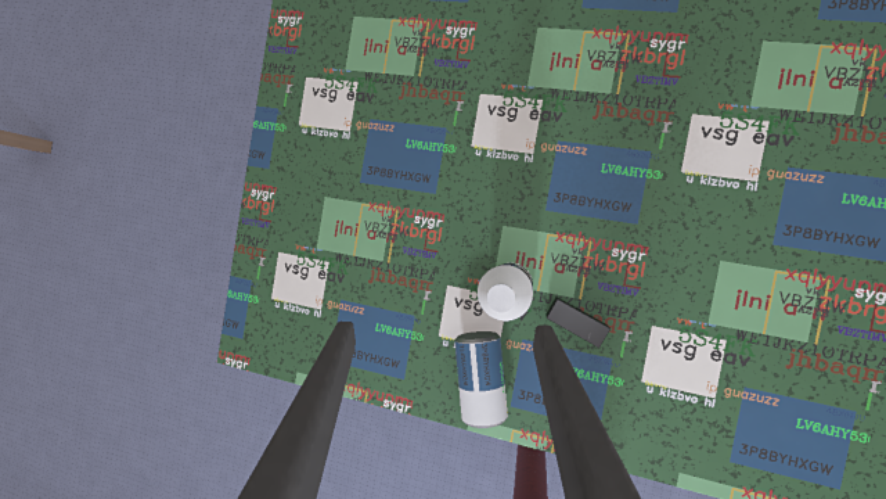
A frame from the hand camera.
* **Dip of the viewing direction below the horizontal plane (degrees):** 78°
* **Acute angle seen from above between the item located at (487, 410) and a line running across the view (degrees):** 85°
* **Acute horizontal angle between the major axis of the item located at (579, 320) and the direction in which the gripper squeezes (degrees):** 28°
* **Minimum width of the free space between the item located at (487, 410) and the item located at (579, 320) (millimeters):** 70 mm
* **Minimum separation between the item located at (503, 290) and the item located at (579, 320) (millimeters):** 32 mm
